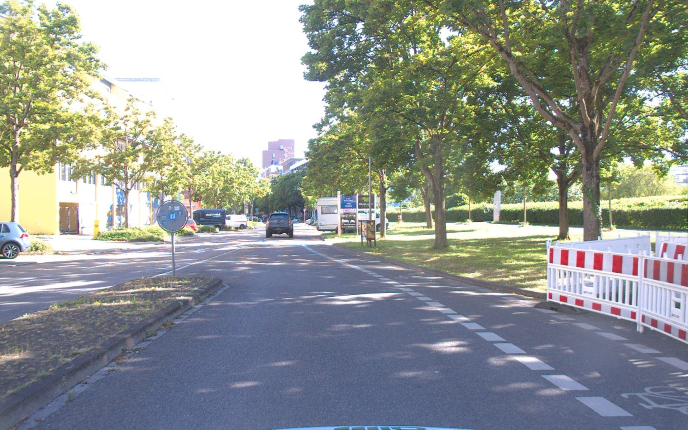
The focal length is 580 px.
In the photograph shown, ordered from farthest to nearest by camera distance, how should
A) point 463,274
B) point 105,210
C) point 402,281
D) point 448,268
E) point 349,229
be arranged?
point 105,210
point 349,229
point 448,268
point 463,274
point 402,281

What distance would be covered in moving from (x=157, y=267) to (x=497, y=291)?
11001 millimetres

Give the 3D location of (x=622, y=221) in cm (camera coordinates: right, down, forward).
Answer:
(1980, 68, 4203)

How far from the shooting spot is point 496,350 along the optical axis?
6.76 m

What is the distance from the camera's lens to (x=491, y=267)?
654 inches

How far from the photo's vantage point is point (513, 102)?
1363 inches

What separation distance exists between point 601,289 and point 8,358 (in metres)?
9.11

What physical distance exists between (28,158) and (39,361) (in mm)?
23891

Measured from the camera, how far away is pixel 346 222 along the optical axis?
41.6 meters

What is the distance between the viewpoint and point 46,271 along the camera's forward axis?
61.0 ft

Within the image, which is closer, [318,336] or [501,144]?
[318,336]

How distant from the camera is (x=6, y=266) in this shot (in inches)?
826

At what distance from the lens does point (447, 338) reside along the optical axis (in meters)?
7.38

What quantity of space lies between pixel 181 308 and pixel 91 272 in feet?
33.1

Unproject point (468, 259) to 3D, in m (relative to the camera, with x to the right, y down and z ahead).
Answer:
(3.95, 1.52, 19.25)

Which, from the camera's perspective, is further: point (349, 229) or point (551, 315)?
point (349, 229)

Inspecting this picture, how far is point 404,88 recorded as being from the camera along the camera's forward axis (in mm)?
21606

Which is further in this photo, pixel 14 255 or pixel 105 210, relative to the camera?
pixel 105 210

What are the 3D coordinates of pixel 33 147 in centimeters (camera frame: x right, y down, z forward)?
(-1423, -274, 2601)

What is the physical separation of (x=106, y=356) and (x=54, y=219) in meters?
43.5

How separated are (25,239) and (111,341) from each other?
20.5m

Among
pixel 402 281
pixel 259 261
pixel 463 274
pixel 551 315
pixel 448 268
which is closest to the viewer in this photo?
pixel 551 315

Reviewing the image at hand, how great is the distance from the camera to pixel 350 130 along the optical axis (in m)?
37.6
